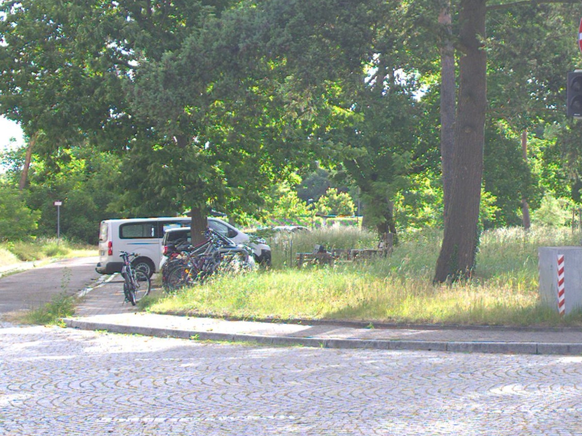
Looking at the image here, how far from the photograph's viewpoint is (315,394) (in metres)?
15.4

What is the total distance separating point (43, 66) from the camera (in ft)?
141

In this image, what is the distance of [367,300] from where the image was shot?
2845cm

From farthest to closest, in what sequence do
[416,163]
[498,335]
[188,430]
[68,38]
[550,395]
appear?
[416,163] > [68,38] > [498,335] > [550,395] > [188,430]

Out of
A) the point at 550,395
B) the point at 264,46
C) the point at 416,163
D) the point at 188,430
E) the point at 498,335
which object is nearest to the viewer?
the point at 188,430

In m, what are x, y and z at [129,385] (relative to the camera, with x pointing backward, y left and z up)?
(-16.45, 1.51, -1.55)

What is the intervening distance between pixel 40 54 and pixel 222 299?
15519 millimetres

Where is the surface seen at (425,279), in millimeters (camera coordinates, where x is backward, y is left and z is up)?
(-31421, -2412, -1090)

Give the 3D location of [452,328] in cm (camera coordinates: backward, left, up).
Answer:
(-2407, -221, -151)

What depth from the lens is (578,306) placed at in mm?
23330

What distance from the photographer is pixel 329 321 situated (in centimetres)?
2552

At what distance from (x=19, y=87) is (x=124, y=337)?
1803 cm

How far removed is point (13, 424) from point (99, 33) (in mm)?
27863

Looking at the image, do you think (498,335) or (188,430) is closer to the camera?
(188,430)

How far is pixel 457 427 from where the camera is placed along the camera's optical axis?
515 inches

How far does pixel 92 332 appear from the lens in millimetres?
26678

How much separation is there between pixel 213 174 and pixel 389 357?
23.0 meters

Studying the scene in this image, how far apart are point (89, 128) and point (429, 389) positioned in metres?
27.4

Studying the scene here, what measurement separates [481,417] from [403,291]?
606 inches

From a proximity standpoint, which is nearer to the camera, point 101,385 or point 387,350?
point 101,385

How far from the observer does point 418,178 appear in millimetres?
62796

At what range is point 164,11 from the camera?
45.0 metres

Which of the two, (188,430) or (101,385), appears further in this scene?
(101,385)
